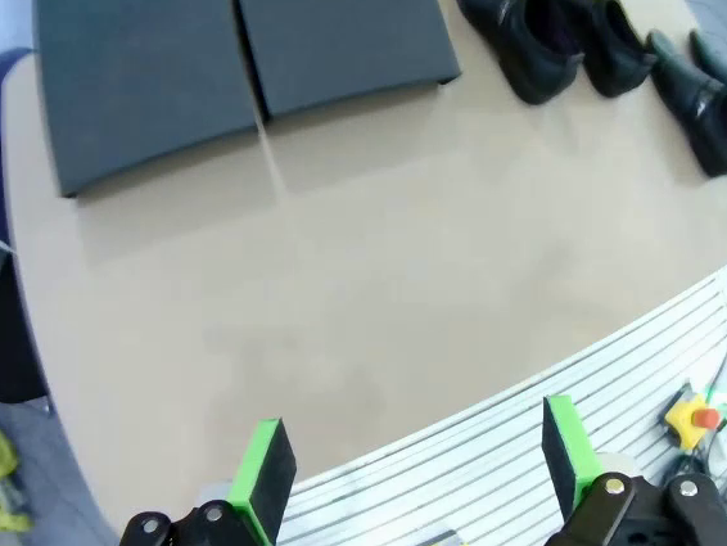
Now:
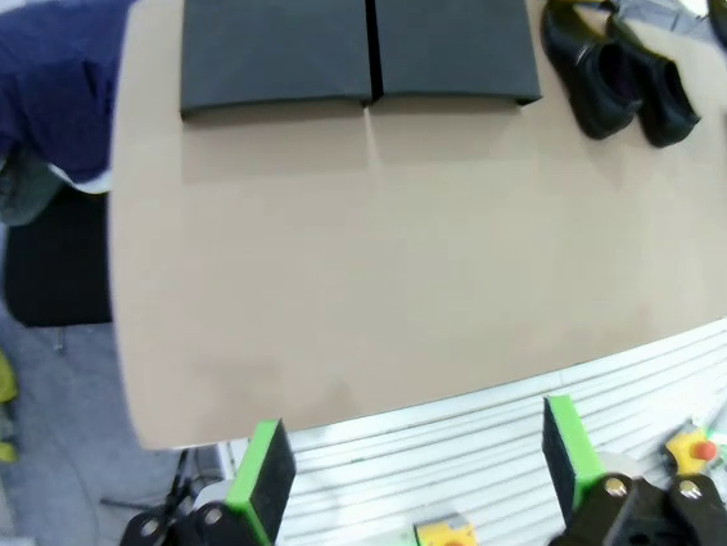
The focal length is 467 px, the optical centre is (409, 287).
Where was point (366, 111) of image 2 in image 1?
[262, 136]
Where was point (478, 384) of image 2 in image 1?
[441, 416]
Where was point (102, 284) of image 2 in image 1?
hidden
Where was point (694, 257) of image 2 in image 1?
[669, 216]
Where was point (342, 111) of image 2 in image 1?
[236, 141]
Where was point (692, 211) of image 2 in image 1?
[661, 164]
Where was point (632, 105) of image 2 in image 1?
[573, 61]
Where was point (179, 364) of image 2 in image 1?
[126, 455]
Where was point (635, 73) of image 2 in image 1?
[572, 20]
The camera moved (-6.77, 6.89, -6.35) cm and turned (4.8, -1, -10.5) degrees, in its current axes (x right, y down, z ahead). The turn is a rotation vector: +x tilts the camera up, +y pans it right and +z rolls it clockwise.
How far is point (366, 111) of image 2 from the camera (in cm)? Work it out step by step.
Same point in image 1: (262, 136)
Lens distortion: too large to triangulate
Depth ≈ 55.4 cm
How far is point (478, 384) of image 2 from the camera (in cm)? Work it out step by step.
Same point in image 1: (441, 416)
Lens distortion: small
Without the rotation = (441, 416) rotated by (-4.8, 1, 10.5) degrees = (422, 464)
Shift in y = 464 - 384 = 80 px
Pixels from centre = 464 - 287 = 177 px
Depth = (focal length × move down - pixels from centre × move ahead) / shift = (467 × 6.89 - 177 × (-6.35)) / 80 = (3217.63 - (-1123.95)) / 80 = 4341.58 / 80 = 54.3 cm
